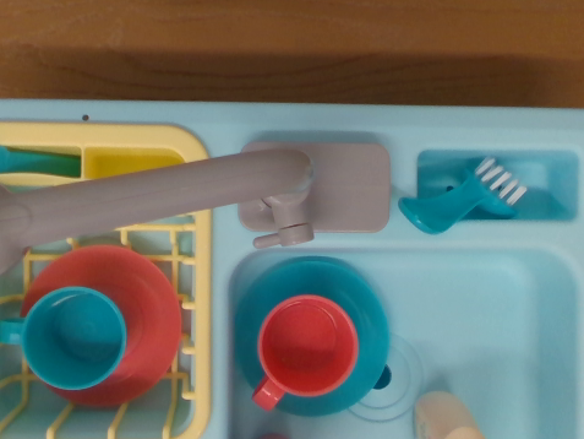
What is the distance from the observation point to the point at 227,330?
41.9 cm

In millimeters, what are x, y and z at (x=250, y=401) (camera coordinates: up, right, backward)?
(-115, -26, -471)

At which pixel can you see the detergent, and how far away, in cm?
[448,429], 41.9 cm

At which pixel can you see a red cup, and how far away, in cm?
[306,346], 47.7 cm

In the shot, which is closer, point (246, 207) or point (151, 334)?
point (246, 207)

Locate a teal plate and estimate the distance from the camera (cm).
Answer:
(354, 294), 47.4 cm

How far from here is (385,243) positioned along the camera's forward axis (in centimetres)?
42.5

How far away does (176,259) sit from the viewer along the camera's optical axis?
460 millimetres

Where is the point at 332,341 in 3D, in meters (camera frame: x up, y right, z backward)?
(-0.077, 0.026, -0.475)

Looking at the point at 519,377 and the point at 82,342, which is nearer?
the point at 82,342

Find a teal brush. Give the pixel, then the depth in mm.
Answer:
[463, 200], 433 mm

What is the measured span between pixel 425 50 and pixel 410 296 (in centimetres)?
17.3

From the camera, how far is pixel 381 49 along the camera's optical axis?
20.81 inches

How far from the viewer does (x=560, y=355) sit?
0.455 metres

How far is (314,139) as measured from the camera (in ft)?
1.373

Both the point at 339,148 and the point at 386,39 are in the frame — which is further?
the point at 386,39

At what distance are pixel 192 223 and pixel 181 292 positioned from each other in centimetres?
6.2

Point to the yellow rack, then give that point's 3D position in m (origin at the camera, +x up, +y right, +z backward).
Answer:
(187, 331), at (-0.068, -0.063, -0.450)

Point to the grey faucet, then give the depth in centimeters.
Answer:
(108, 202), 24.3 centimeters

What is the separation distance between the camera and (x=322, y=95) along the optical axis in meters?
0.526

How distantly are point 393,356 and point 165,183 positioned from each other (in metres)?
0.277

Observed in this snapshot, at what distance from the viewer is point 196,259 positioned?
1.343 ft

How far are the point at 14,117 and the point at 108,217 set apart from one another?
0.677 feet
